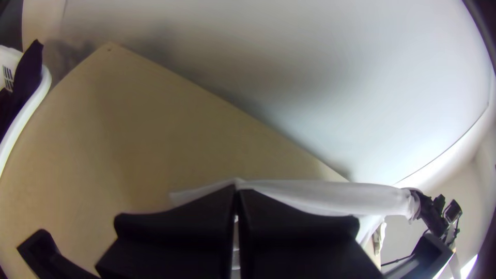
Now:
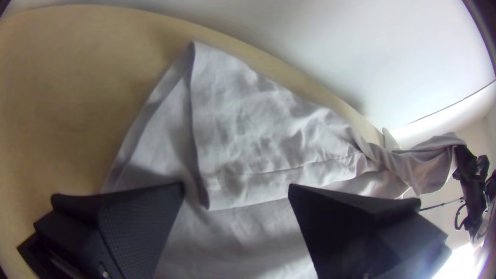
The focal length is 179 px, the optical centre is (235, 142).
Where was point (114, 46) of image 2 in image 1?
[244, 135]
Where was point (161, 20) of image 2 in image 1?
[258, 124]
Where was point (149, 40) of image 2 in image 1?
[257, 136]
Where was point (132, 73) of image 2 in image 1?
[254, 151]
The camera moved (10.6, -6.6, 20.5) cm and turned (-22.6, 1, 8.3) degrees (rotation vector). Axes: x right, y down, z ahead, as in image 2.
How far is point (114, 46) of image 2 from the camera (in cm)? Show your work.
In image 1: (244, 135)
Lens distortion: too large to triangulate
Depth ≈ 11.3 cm
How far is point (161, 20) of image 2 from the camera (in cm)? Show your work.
In image 1: (258, 124)
Lens distortion: too large to triangulate
Depth ≈ 14.4 cm
